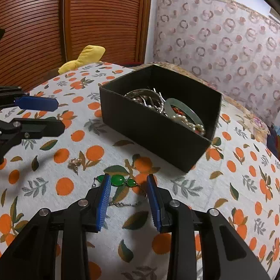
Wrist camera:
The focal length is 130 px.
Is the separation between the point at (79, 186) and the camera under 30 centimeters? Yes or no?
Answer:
Yes.
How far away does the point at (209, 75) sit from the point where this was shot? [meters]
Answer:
Looks like 1.595 meters.
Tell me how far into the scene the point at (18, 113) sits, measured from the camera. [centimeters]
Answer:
The camera is 18.0 centimeters from the point at (18, 113).
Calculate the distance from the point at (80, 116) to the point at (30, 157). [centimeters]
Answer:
They're about 9.7 centimeters apart.
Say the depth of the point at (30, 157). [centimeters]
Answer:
Looks like 12.8 centimeters.
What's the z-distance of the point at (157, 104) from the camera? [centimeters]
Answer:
It's roughly 16.8 centimeters from the lens.
